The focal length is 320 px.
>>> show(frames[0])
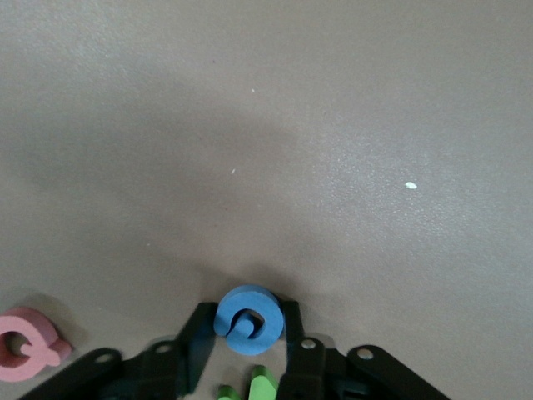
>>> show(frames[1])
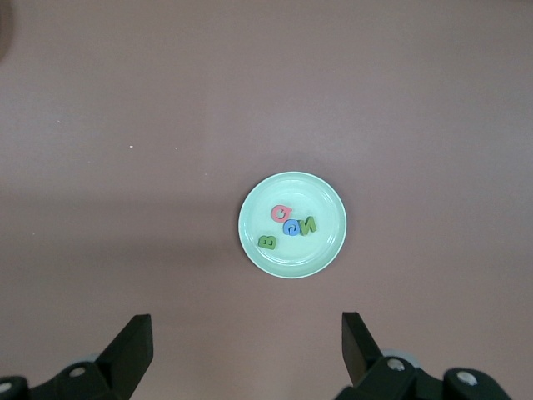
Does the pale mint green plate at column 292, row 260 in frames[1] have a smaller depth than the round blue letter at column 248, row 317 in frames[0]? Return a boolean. False
